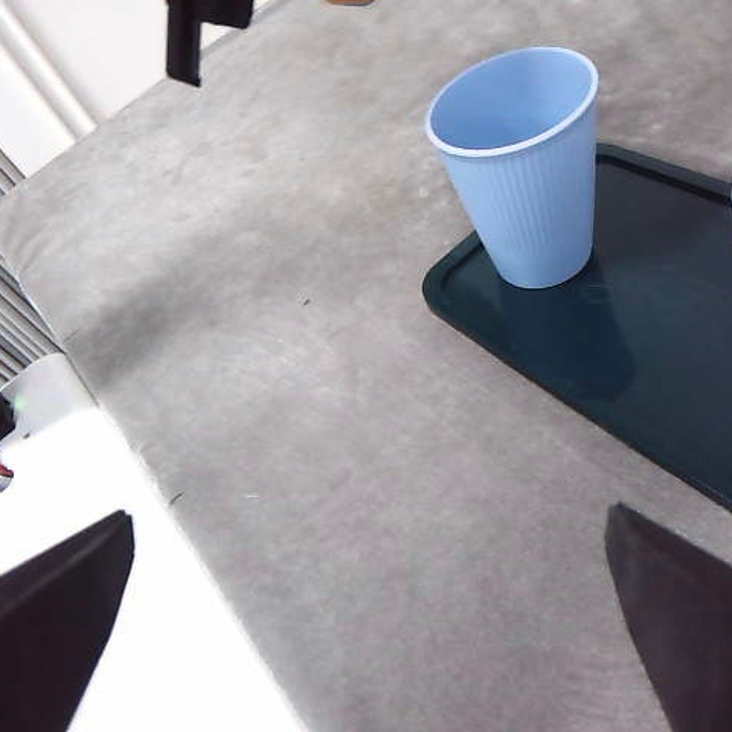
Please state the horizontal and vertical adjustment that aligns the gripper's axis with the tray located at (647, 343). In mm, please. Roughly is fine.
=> right 140 and down 45
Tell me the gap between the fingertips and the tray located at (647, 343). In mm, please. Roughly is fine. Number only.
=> 268
